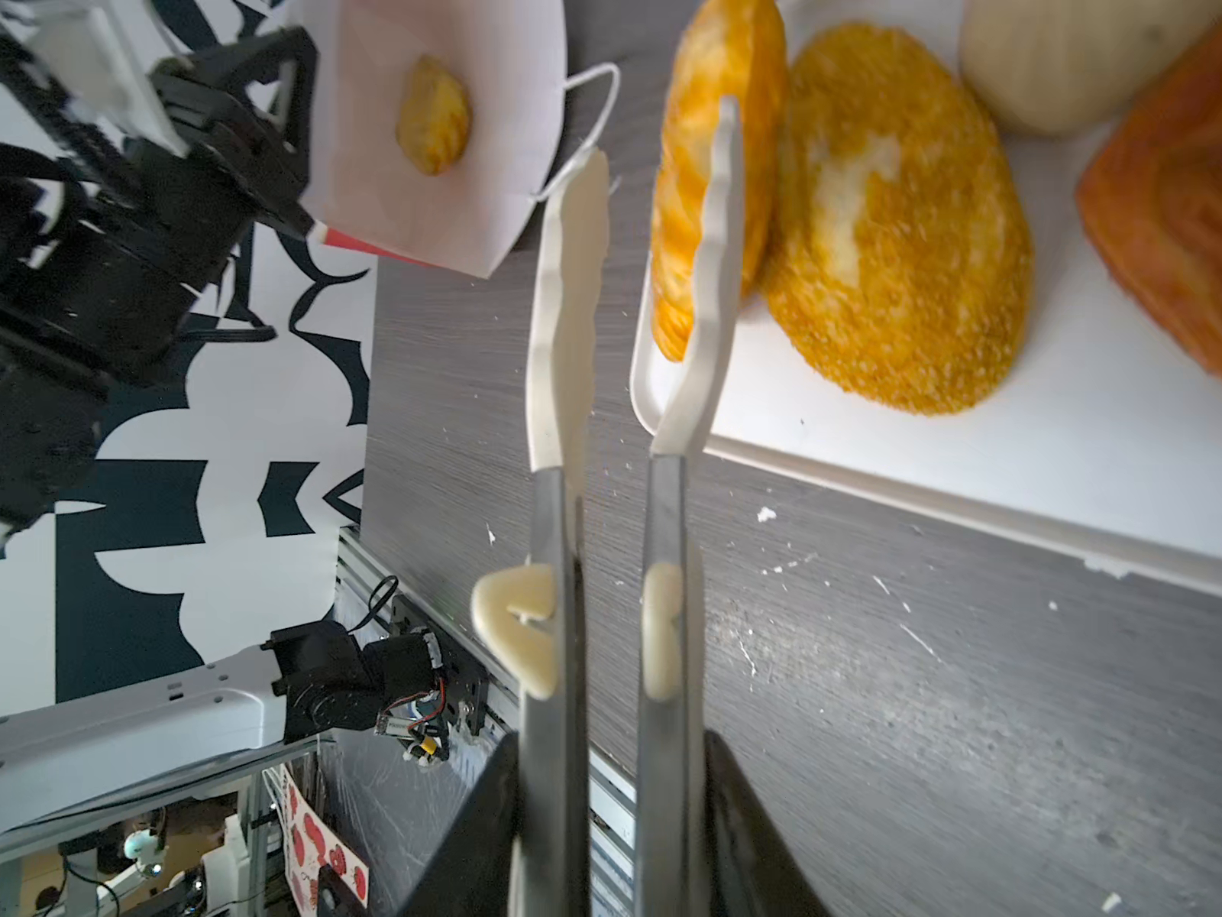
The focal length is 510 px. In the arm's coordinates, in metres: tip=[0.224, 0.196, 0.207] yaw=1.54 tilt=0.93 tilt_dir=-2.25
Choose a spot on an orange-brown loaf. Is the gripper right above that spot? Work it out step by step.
Orange-brown loaf: pixel (734, 49)
Spot straight below the gripper: (929, 594)
Gap right in the picture ≈ -0.027 m
Gap up in the picture ≈ 0.188 m
Picture right, in the arm's axes = (cos(yaw), sin(yaw)) = (cos(1.54), sin(1.54)) = (0.031, 1.000)
Picture up, in the arm's axes = (-sin(yaw), cos(yaw)) = (-1.000, 0.031)
Move = gap right × picture right + gap up × picture up = -0.027 × (0.031, 1.000) + 0.188 × (-1.000, 0.031) = (-0.189, -0.021) m
Target = tip + move = (0.224, 0.196) + (-0.189, -0.021) = (0.035, 0.175) m
Length of the move = √((-0.189)² + (-0.021)²) = 0.190 m
Lined up (within 0.02 m)? 0.190 ≥ 0.02, so no
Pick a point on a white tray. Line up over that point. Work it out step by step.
White tray: pixel (1116, 463)
Spot straight below the gripper: (929, 594)
Gap right in the picture ≈ 0.060 m
Gap up in the picture ≈ 0.053 m
Picture right, in the arm's axes = (cos(yaw), sin(yaw)) = (cos(1.54), sin(1.54)) = (0.031, 1.000)
Picture up, in the arm's axes = (-sin(yaw), cos(yaw)) = (-1.000, 0.031)
Move = gap right × picture right + gap up × picture up = 0.060 × (0.031, 1.000) + 0.053 × (-1.000, 0.031) = (-0.051, 0.062) m
Target = tip + move = (0.224, 0.196) + (-0.051, 0.062) = (0.173, 0.258) m
Length of the move = √((-0.051)² + 0.062²) = 0.080 m
Lined up to begin with (within 0.02 m)? 0.080 ≥ 0.02, so no
